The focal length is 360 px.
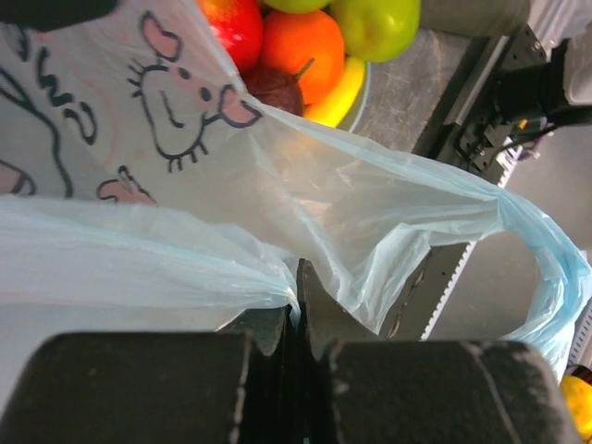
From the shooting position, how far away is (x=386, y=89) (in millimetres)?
395

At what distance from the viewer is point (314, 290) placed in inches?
4.41

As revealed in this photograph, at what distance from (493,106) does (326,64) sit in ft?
0.951

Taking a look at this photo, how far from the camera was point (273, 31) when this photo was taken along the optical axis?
0.268 meters

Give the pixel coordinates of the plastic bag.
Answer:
(388, 203)

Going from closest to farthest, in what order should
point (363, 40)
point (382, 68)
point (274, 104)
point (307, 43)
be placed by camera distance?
1. point (274, 104)
2. point (307, 43)
3. point (363, 40)
4. point (382, 68)

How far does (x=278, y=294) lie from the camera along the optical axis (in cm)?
10.7

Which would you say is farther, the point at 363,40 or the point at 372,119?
the point at 372,119

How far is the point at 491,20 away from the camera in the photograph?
1.328 ft

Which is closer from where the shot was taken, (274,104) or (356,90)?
(274,104)

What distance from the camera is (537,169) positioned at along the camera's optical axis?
1.739 feet

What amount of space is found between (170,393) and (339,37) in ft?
0.974

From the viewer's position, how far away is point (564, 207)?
0.573 m

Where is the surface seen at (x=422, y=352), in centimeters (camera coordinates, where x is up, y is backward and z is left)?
(-1.2, -3.3, -1.1)

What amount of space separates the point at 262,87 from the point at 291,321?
0.635 ft

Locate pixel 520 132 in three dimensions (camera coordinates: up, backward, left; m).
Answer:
(0.124, -0.490, -0.298)

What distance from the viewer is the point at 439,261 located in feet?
1.503

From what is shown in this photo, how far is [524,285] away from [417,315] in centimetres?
21.7
